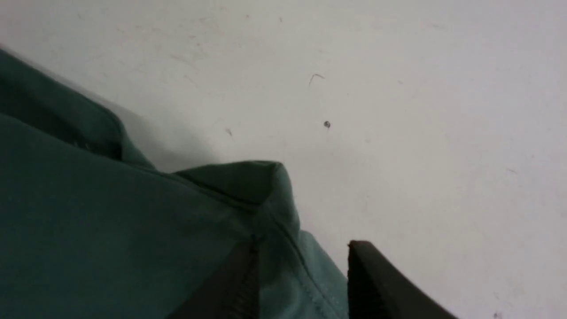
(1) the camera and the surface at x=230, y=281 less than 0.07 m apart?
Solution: no
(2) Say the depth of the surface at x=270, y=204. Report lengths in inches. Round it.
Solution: ~6 in
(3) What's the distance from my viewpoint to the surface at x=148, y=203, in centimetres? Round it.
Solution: ~16 cm
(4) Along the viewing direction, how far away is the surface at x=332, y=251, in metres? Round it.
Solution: ~0.18 m
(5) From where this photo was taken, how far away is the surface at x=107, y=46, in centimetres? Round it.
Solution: ~19 cm
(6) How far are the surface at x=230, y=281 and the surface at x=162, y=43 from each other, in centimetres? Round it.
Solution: ~15 cm
